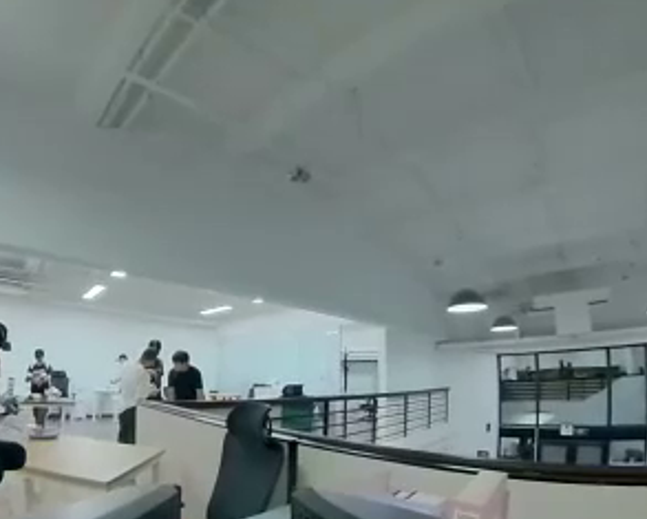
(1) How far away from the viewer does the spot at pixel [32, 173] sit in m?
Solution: I'd estimate 1.99 m.
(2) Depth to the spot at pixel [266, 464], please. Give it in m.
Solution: 1.16 m or so.
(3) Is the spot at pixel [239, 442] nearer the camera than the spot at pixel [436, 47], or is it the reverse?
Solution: That's the spot at pixel [239, 442].
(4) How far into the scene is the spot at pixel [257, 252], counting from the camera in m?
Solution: It's about 3.66 m away.
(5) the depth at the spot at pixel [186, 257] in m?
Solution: It's roughly 3.01 m from the lens.
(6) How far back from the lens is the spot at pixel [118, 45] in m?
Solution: The depth is 1.84 m.
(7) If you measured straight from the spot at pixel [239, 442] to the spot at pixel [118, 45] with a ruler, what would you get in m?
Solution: Looks like 2.60 m.
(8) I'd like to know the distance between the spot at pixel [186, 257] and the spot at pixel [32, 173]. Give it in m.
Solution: I get 1.57 m.
